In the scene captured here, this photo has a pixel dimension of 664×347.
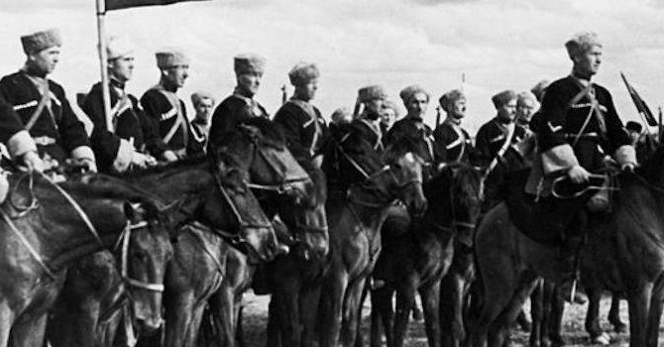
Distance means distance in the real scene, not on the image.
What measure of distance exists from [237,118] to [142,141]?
1.26 meters

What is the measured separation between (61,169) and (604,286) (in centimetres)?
470

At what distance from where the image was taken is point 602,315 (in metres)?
18.3

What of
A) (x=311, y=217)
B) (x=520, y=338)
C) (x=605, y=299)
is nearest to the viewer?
(x=311, y=217)

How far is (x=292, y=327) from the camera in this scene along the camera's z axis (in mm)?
11287

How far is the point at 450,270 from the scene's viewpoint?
44.1ft

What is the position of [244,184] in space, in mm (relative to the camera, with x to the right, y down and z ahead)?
(-622, 81, 9087)

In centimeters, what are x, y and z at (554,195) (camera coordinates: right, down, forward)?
(193, 19, 1100)

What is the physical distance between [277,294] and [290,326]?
440mm

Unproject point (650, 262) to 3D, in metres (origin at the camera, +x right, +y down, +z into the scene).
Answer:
(2.65, 0.74, 10.55)

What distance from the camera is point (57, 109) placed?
10308mm

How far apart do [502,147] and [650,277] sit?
378cm

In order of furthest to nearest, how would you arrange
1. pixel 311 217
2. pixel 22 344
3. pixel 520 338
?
pixel 520 338 → pixel 311 217 → pixel 22 344

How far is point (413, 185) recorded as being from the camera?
11367 millimetres

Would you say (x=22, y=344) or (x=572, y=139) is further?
(x=572, y=139)

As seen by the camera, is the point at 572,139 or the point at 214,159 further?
the point at 572,139

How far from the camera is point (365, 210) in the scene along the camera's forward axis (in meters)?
11.6

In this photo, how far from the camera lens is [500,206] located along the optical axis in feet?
38.9

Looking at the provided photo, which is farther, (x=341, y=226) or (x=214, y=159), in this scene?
(x=341, y=226)

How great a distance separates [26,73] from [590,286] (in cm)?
515

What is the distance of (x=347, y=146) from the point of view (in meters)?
11.6

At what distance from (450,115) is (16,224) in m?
6.99

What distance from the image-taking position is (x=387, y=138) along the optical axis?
42.3 ft
